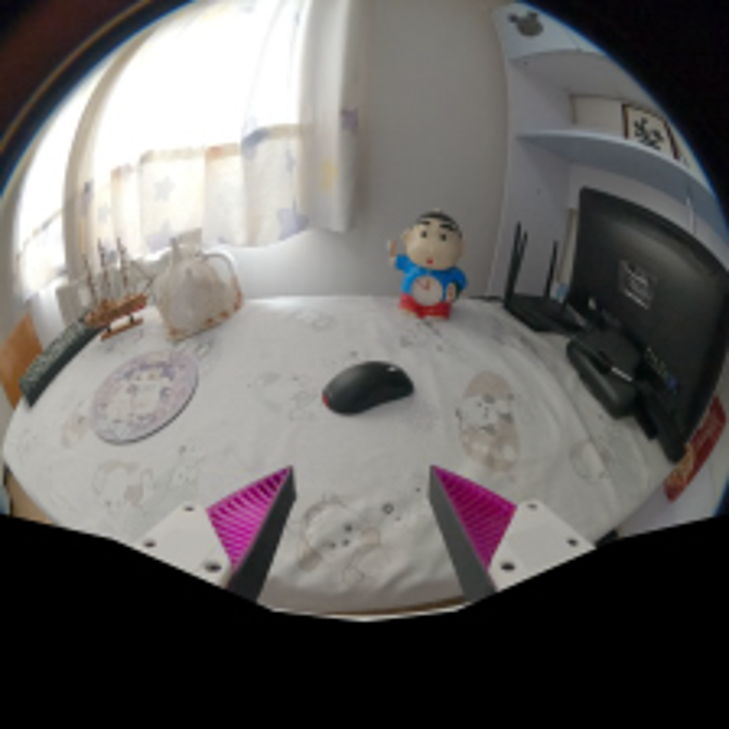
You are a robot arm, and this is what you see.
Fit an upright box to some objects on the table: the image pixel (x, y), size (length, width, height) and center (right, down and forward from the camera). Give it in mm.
black computer mouse: [366, 385], [121, 53, 29], [3, 31, 384] mm

